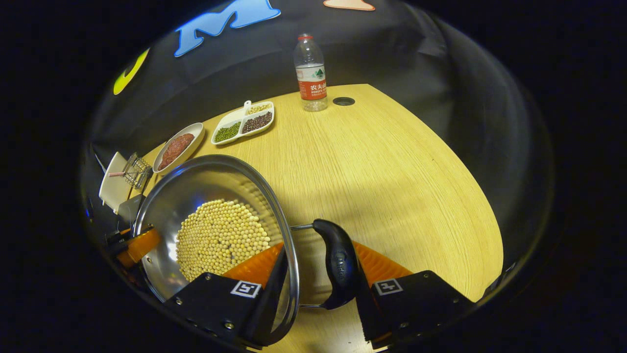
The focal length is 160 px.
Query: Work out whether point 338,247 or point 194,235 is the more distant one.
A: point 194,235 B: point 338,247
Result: A
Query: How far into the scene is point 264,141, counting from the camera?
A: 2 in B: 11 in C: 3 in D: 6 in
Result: B
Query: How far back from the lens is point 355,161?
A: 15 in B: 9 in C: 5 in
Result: B
